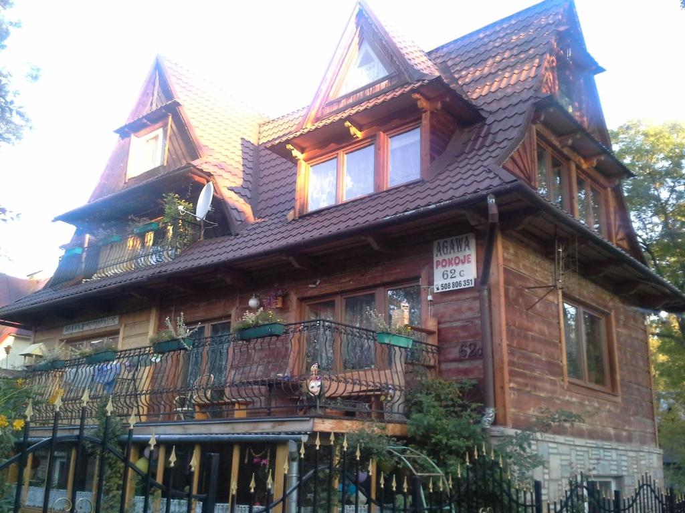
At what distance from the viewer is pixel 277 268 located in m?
11.9

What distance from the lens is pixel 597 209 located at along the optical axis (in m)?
13.4

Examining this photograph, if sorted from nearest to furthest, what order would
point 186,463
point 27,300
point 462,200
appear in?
point 462,200, point 186,463, point 27,300

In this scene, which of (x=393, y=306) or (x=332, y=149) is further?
(x=332, y=149)

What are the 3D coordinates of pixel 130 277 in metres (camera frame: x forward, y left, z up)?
(13.55, 4.21, -0.42)

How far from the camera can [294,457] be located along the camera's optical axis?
7.89 metres

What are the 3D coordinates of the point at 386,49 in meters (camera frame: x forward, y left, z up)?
(12.24, -0.80, 3.72)

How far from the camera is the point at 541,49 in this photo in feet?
39.5

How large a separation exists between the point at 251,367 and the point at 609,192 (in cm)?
803

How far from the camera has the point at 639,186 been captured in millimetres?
19641

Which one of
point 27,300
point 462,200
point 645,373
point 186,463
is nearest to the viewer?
point 462,200

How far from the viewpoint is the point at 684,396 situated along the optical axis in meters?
20.0

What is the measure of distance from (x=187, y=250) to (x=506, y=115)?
6.65m

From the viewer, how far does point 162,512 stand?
9820 millimetres

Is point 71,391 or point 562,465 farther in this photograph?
point 71,391

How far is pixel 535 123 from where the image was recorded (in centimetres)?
1124

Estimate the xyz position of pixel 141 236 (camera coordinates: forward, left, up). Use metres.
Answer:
(14.92, 4.40, 0.45)

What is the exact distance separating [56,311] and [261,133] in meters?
6.68

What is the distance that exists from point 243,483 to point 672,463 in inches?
572

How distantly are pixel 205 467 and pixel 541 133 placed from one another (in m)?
7.67

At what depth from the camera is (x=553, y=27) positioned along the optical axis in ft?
41.0

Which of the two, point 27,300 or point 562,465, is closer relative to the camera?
point 562,465

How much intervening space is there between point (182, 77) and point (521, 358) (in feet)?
38.5
